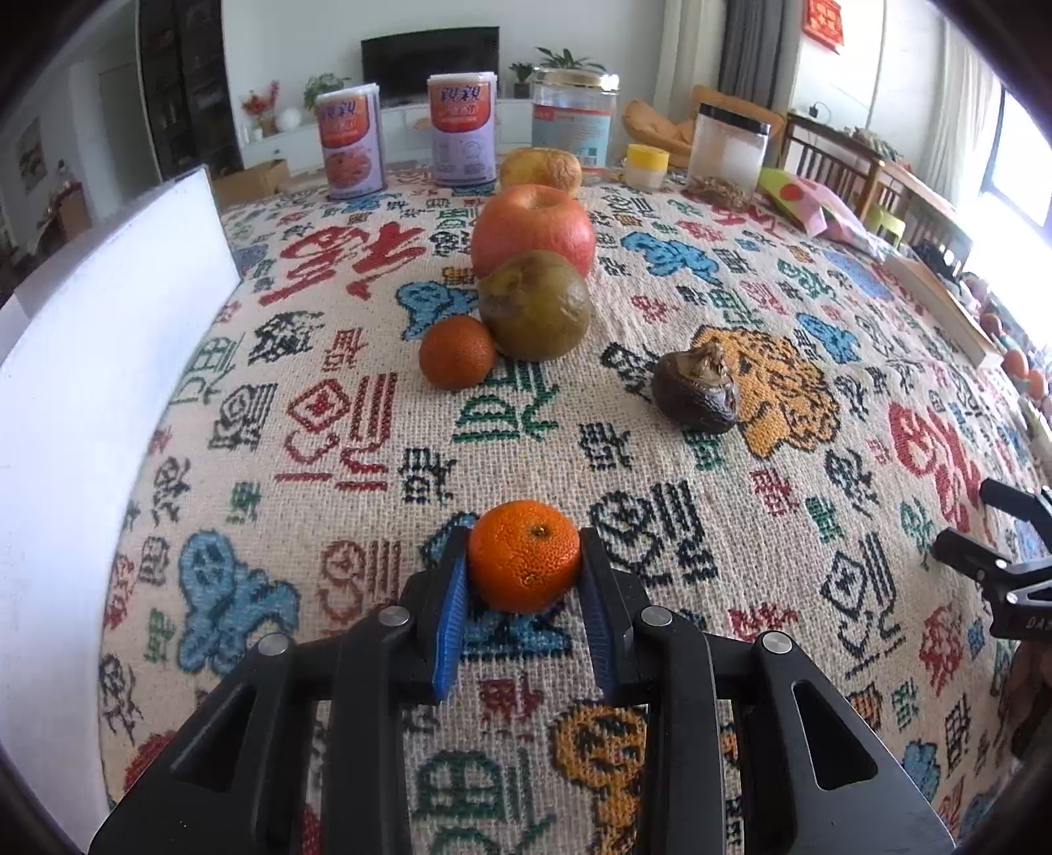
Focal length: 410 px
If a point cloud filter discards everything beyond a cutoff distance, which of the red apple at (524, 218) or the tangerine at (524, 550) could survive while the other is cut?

The tangerine.

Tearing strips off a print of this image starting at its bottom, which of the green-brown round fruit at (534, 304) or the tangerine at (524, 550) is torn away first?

The tangerine.

